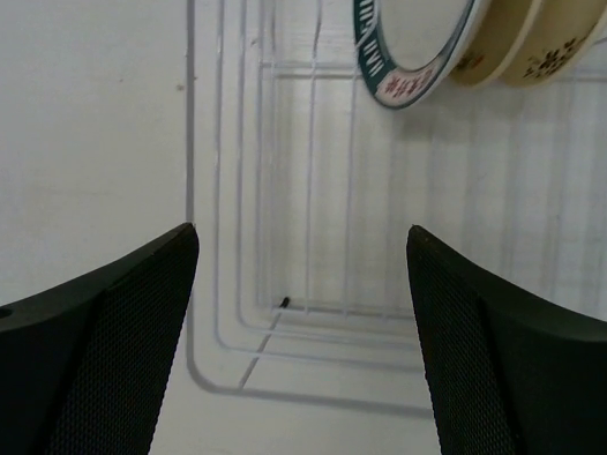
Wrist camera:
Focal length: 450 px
Does the right side of the frame lie nearer to the plate at <409, 51> than the left side does?
Answer: yes
Which side edge of the frame is the rack at <555, 183> farthest from: left or right?
Answer: left
